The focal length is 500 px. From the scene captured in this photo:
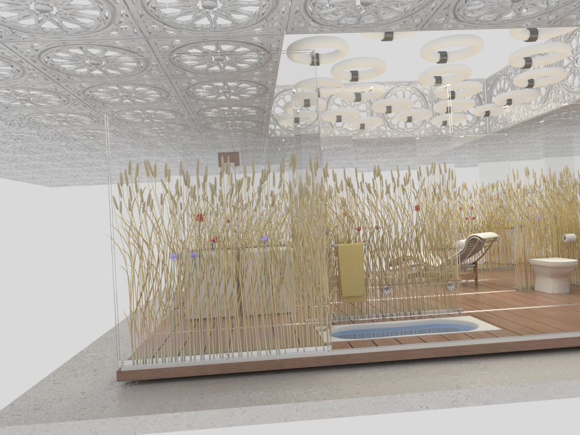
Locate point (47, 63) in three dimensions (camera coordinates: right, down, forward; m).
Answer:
(-2.34, -1.49, 4.85)

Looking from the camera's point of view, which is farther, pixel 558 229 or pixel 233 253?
pixel 558 229

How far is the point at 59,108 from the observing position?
6627 millimetres

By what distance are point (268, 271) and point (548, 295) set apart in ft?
13.9

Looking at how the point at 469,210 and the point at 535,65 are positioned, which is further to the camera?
the point at 469,210

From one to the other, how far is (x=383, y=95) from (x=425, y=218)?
1.47 metres

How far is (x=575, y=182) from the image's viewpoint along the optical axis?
7.11 m

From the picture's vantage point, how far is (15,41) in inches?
168

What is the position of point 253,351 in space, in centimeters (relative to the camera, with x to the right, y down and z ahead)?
(-31, 114, 426)

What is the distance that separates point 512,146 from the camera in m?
7.05

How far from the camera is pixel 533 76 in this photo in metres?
7.14

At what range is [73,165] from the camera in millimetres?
12212

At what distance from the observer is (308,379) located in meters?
4.13

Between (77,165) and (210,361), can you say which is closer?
(210,361)

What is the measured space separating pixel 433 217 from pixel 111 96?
3582mm

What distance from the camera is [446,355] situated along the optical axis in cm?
440

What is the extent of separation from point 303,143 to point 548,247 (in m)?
4.60

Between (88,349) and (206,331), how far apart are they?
7.07 feet

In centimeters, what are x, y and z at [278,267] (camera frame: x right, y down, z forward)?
(-10, 43, 428)

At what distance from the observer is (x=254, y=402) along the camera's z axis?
366 centimetres

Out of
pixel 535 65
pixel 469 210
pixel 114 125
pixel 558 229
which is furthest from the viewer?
pixel 469 210

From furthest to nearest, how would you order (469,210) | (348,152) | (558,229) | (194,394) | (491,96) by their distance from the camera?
(491,96), (469,210), (558,229), (348,152), (194,394)

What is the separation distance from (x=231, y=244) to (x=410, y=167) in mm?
2459
